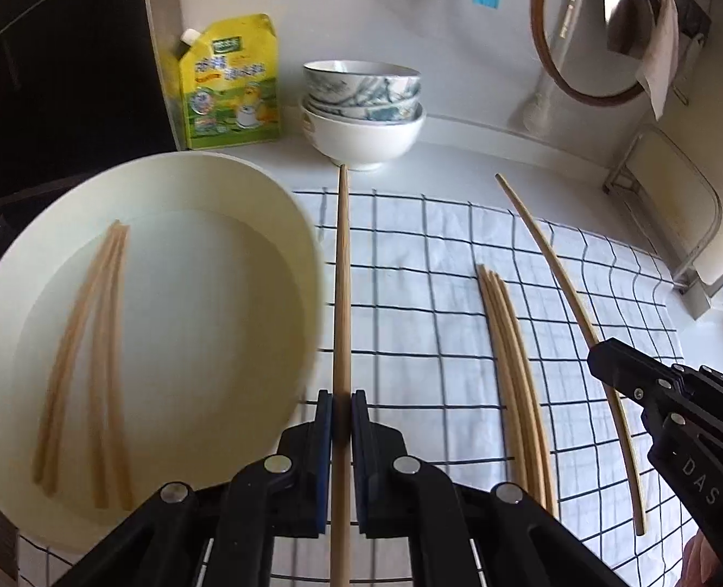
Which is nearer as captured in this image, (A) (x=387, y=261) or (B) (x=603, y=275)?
(A) (x=387, y=261)

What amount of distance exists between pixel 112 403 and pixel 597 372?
279 millimetres

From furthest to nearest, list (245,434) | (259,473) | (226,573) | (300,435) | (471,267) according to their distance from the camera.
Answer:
(471,267) > (245,434) > (300,435) > (259,473) > (226,573)

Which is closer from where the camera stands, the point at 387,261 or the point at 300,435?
the point at 300,435

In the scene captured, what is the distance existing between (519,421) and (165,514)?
22.2cm

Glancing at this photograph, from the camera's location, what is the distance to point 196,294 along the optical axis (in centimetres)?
21.5

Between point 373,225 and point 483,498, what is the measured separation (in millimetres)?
255

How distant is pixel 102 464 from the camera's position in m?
0.136

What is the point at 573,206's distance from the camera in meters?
0.395

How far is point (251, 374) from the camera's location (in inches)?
7.38

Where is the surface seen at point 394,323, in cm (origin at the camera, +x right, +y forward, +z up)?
(2.5, 24.6, -2.2)

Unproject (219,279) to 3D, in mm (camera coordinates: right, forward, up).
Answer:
(-103, 225, 11)

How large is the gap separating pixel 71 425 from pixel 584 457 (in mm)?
377

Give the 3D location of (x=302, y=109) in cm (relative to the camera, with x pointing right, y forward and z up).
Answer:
(-5.7, 29.7, 18.8)

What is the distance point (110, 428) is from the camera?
15.0 centimetres

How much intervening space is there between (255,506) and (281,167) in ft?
1.192

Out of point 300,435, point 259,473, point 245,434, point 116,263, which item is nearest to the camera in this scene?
point 259,473

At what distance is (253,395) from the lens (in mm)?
180

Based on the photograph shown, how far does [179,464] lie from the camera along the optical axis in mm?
149

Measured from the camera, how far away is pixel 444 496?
0.206 ft

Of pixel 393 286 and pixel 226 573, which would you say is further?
pixel 393 286

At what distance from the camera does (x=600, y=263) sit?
1.000 feet

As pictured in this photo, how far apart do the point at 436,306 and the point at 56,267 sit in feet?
1.135
